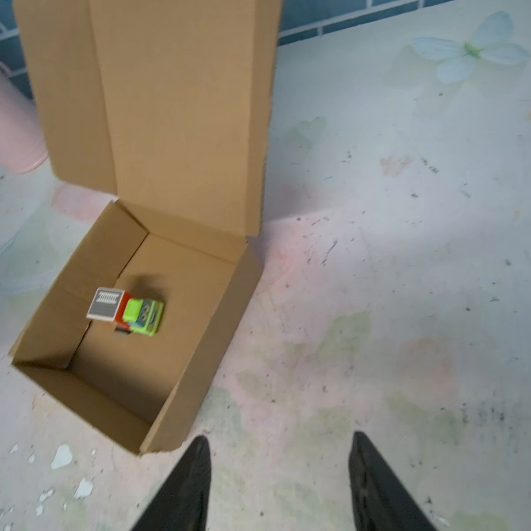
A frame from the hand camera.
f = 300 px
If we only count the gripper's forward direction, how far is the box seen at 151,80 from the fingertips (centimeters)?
18.6
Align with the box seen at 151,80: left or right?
left
